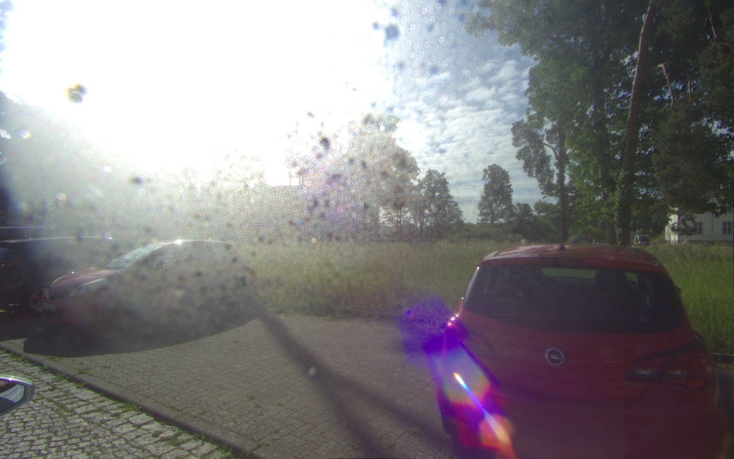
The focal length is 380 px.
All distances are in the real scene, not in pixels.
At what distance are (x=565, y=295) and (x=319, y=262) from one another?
664 centimetres

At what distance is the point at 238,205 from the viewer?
75.5 m

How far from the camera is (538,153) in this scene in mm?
44100

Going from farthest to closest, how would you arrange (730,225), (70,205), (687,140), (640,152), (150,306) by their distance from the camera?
(730,225) > (70,205) > (640,152) > (687,140) > (150,306)

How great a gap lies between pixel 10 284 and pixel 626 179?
82.4 ft

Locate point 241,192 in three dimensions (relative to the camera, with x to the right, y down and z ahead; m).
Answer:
(-24.38, -8.15, 72.35)

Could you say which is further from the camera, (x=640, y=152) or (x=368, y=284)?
(x=640, y=152)

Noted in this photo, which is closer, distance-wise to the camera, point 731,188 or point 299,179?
point 731,188

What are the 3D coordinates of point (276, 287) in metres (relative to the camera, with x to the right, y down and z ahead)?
(-2.37, 1.29, 9.83)

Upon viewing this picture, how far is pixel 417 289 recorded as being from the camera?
7.94 metres

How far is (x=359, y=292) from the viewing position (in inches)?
316

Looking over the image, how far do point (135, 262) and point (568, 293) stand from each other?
6.93 m

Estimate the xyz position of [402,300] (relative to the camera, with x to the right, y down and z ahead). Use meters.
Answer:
(0.72, 1.26, 7.64)

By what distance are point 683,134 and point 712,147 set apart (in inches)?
43.2

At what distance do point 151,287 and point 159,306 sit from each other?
38 centimetres

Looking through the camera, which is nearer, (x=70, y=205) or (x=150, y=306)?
(x=150, y=306)

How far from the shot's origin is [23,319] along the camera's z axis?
7.34m

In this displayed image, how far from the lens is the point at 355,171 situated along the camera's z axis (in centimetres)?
5206

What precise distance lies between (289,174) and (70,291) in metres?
49.1

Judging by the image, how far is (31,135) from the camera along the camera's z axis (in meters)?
36.3

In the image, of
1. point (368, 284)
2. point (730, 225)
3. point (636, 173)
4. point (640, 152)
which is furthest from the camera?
point (730, 225)

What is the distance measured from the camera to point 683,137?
1541cm

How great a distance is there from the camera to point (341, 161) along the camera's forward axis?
53.5 m
